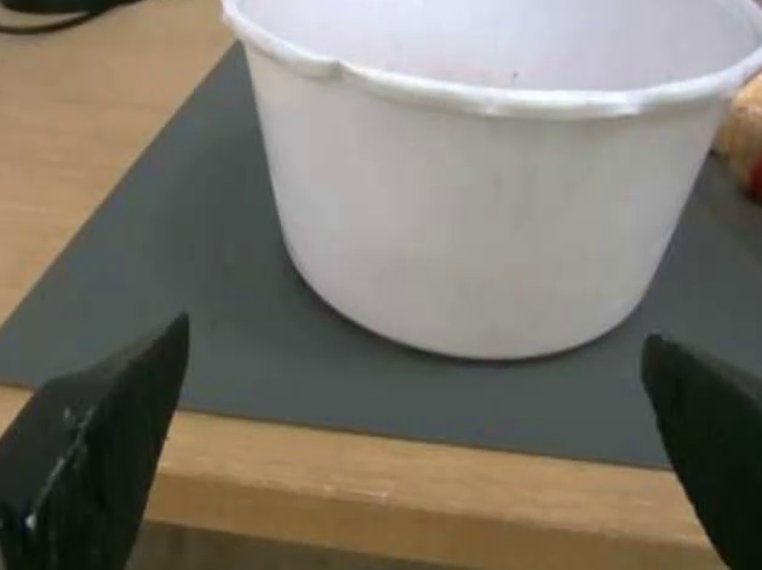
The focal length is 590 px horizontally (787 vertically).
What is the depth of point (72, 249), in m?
0.29
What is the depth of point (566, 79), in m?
0.33
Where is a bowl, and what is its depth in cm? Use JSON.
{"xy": [490, 155], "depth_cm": 18.5}
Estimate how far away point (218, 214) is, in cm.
31.7
